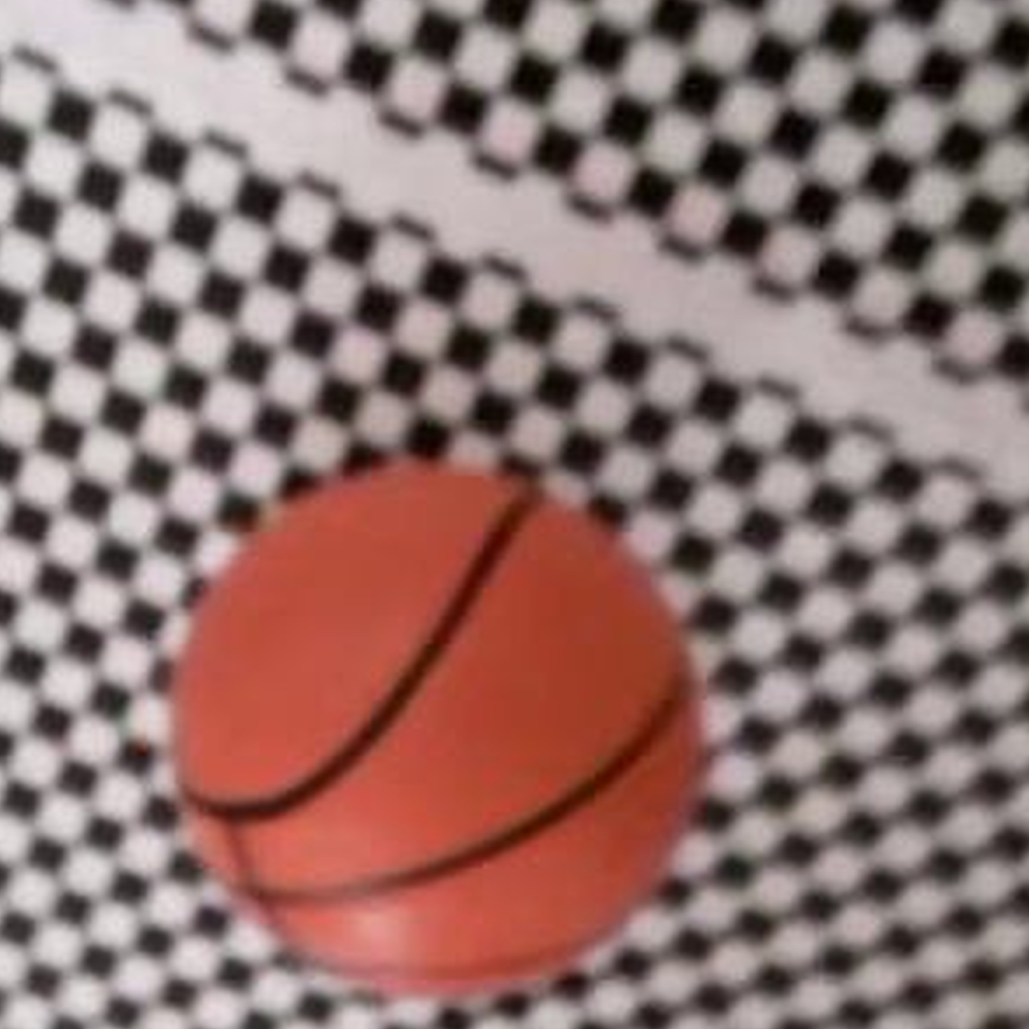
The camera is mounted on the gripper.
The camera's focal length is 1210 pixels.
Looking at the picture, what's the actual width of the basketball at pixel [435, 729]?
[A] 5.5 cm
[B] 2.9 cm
A
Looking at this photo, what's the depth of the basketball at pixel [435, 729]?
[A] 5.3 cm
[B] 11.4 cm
B
